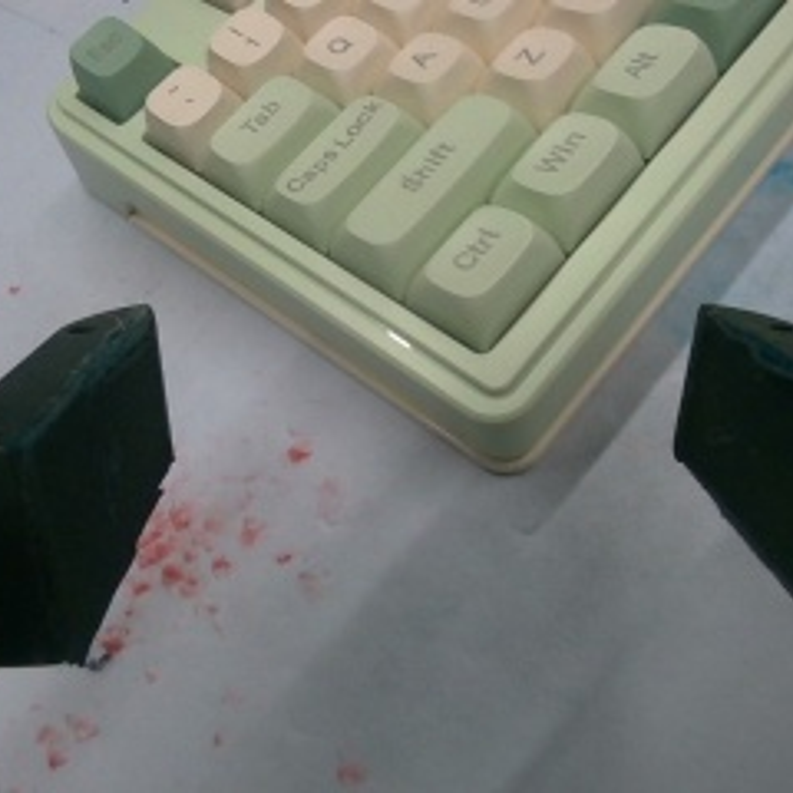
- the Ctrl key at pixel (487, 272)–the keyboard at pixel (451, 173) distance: 22 millimeters
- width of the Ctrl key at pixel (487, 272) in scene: 23 millimeters
